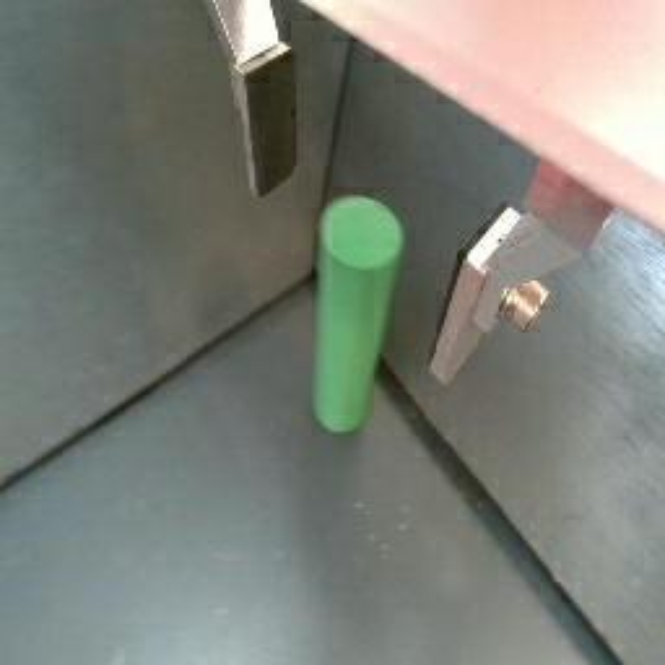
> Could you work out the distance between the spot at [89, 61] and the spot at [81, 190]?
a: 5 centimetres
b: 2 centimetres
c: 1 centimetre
a
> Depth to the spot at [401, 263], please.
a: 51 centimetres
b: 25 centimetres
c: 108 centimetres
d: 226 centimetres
b
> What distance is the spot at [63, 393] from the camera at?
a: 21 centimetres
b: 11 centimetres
a
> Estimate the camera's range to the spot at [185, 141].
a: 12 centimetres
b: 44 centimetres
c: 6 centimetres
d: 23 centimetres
d
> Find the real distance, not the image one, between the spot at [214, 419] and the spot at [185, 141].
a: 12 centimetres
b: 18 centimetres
a
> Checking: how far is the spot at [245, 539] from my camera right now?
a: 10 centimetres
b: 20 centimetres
b
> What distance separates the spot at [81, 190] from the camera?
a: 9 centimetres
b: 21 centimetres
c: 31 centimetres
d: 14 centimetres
b
